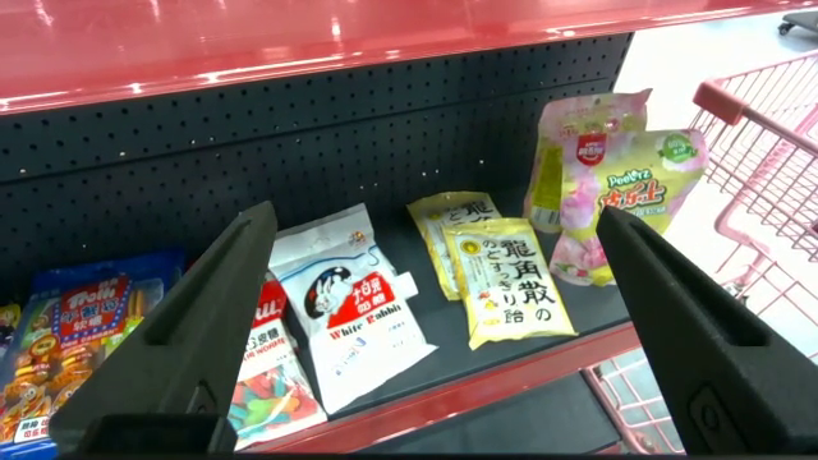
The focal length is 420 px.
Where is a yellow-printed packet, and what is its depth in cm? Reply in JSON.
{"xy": [515, 308], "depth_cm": 51.7}
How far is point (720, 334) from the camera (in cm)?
8.3
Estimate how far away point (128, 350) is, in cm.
7.5
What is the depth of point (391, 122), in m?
0.567
